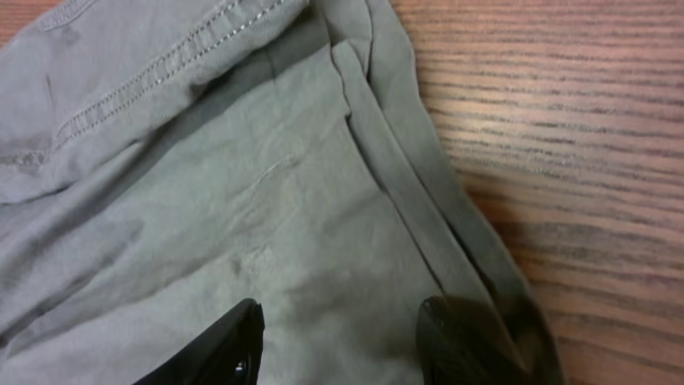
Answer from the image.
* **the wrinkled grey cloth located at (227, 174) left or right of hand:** Left.
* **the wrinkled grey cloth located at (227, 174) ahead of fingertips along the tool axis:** 2.6 in.
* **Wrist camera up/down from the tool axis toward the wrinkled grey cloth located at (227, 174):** Up.
